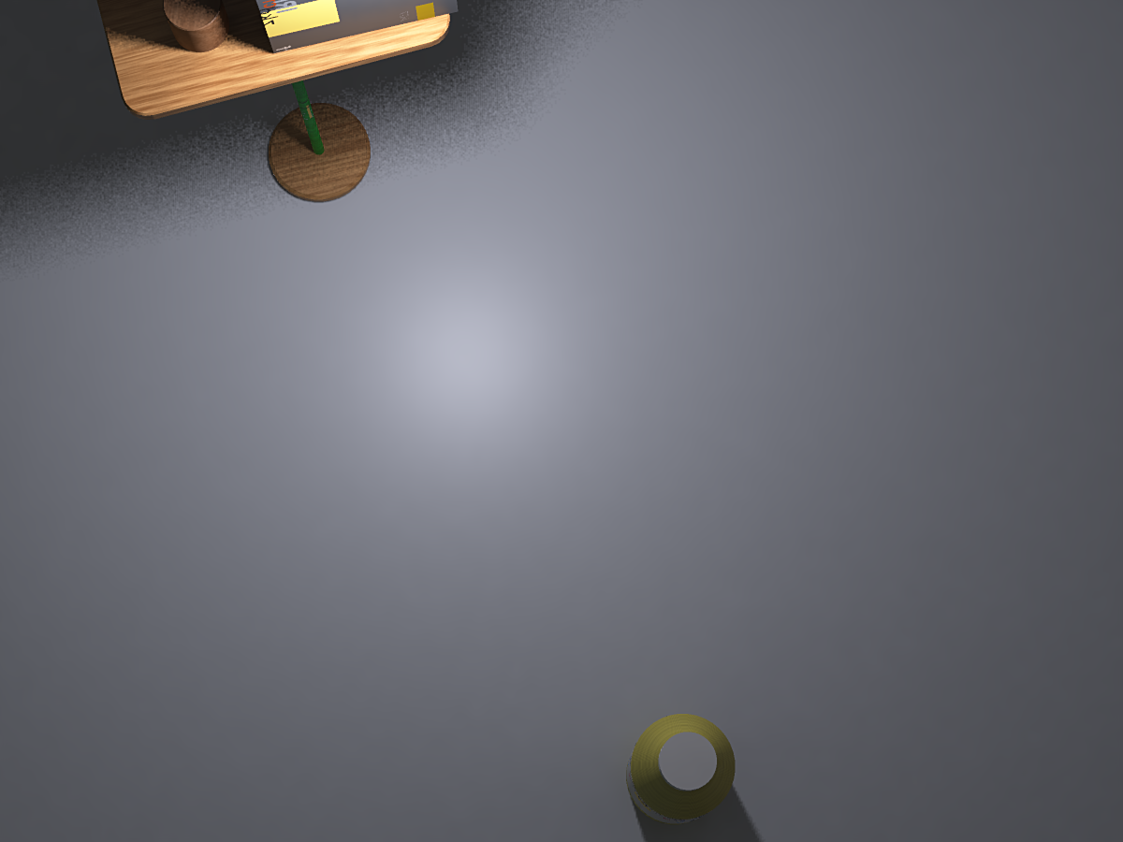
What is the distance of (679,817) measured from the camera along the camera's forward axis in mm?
1186

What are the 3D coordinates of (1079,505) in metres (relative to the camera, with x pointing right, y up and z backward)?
(0.310, -0.051, -1.324)

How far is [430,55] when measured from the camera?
1.384 meters

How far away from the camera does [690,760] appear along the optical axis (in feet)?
3.774

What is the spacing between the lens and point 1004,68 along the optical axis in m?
1.383

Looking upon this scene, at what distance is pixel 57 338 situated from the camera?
1.345 metres

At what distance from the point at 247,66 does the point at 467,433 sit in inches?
11.76

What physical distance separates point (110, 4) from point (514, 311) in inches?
13.02

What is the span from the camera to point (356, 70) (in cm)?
138.2

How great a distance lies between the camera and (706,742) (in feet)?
3.781

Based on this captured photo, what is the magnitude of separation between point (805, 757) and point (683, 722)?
135 mm

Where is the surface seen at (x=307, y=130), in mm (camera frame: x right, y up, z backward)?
(-152, 174, -1322)

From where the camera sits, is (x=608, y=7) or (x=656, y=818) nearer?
(x=656, y=818)

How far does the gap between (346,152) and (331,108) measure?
30 mm

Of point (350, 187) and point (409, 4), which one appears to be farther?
point (350, 187)

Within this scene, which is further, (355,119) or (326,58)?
(355,119)

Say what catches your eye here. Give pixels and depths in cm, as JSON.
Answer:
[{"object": "cylinder", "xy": [197, 22], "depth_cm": 109.8}]

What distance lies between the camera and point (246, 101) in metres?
1.377
